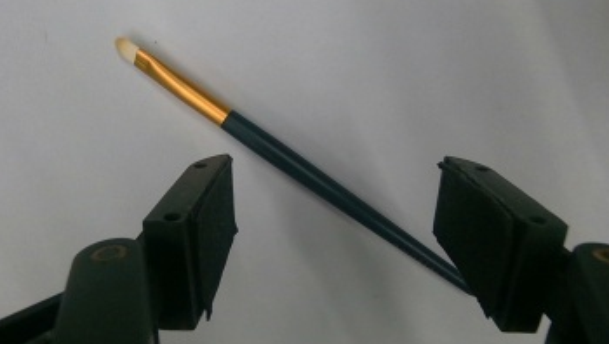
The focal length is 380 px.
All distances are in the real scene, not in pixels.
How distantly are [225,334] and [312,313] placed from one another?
0.034m

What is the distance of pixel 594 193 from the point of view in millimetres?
134

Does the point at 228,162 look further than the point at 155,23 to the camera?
No

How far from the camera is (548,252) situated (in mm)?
69

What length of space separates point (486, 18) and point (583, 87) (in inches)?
1.65

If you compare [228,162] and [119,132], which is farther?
[119,132]

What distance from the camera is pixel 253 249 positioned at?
13.8cm

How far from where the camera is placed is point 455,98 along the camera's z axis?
129 mm

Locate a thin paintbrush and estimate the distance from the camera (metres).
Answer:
[286,153], 0.127 metres

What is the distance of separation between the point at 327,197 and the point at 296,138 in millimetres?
23

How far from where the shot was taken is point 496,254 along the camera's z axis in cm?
7.6

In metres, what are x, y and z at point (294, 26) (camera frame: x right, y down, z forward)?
(-0.003, -0.048, 0.125)

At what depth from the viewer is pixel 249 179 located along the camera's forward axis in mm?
134

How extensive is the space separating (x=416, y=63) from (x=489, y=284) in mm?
77

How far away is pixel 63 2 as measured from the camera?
123 mm

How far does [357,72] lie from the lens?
5.02 inches

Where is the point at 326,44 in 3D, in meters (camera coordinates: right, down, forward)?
(0.007, -0.042, 0.126)
